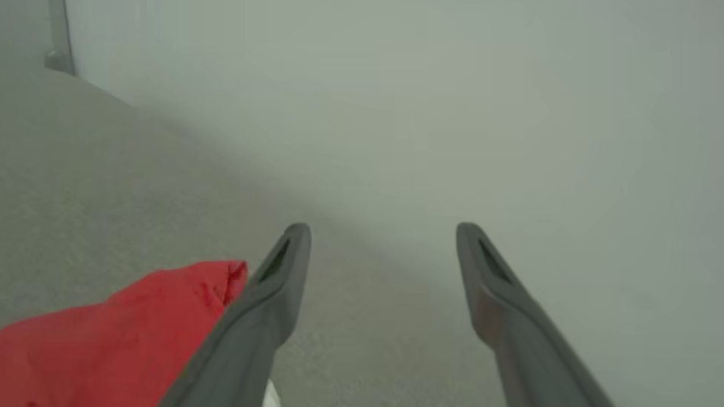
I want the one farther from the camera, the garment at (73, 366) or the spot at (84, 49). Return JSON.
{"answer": "spot at (84, 49)"}

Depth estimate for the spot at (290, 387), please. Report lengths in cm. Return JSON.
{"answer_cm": 27.3}

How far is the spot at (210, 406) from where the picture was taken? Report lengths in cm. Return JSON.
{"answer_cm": 5.9}

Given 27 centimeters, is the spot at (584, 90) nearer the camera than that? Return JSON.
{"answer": false}

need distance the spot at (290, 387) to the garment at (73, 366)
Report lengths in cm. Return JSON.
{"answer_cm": 14.0}

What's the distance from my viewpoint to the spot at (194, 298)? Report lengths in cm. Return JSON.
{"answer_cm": 25.5}

